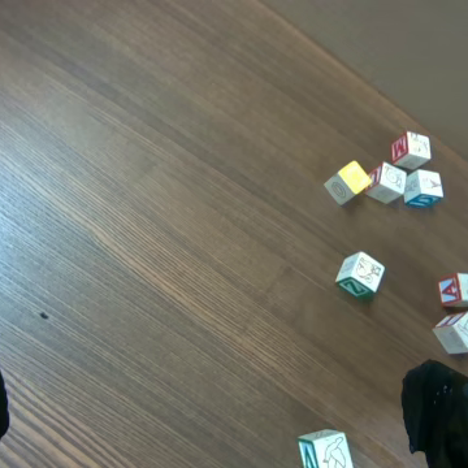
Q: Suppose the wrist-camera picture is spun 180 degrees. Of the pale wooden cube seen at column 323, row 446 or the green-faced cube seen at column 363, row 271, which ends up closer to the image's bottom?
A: The green-faced cube.
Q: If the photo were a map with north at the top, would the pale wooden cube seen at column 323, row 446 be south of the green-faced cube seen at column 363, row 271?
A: Yes.
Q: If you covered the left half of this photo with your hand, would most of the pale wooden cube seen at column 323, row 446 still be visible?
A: Yes.
